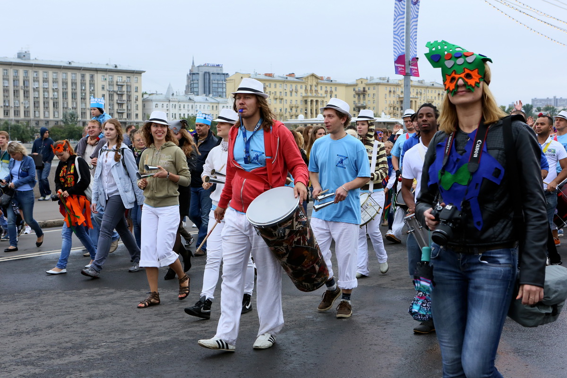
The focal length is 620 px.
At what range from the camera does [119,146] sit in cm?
805

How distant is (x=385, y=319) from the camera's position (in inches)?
234

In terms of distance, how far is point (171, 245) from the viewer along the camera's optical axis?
682 cm

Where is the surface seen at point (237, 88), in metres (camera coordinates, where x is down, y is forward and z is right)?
(-0.84, 5.23, -0.38)

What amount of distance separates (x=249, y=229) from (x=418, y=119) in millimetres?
1911

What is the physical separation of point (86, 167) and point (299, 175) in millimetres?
4829

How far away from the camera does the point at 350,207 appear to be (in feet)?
20.2

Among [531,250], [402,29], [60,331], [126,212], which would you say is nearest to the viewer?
[531,250]

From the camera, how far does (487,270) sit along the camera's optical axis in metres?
2.94

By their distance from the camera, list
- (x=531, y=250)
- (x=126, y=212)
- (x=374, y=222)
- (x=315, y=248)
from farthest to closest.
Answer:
(x=126, y=212)
(x=374, y=222)
(x=315, y=248)
(x=531, y=250)

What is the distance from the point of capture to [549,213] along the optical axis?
8773mm

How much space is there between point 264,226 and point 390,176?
6517mm

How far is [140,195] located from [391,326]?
3.88 metres

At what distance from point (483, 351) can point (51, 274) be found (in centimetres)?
688

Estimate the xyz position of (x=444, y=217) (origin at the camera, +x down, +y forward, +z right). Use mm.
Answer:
(133, 2945, 763)

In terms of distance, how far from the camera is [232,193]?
5.25 metres

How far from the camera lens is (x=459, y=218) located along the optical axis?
293cm

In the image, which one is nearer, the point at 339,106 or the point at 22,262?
the point at 339,106

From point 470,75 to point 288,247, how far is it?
2091 millimetres

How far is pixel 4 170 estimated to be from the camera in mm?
10953

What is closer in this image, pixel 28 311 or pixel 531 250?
pixel 531 250

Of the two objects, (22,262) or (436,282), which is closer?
(436,282)

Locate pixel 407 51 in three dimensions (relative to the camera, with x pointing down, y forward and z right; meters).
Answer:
(-4.01, 18.14, 3.60)
